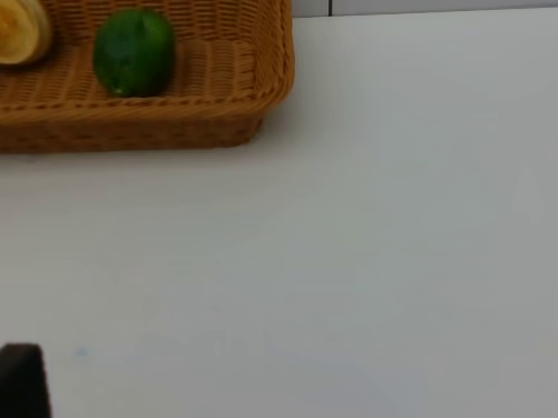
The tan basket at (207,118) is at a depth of 19 inches.
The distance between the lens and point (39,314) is 18 inches.
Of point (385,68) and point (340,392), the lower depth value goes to point (340,392).
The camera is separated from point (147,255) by 19 inches.
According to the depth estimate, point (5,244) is 19 inches from the camera.
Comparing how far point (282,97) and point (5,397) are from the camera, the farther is point (282,97).
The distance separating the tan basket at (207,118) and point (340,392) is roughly 8 inches.
